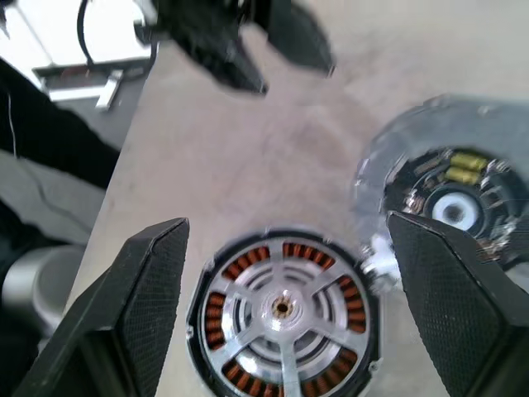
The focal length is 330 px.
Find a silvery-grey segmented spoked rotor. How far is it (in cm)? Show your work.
Position in the image: (285, 313)
Opposite edges: (201, 317), (369, 317)
Size in the image = 369 - 201 = 168 px
Physical size ~ 8.1 cm
Depth = focal length * physical size / size in the image = 330 * 8.1 / 168 = 15.9 cm
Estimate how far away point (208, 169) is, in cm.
24.2
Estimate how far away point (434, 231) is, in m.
0.078
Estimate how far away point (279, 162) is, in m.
0.239
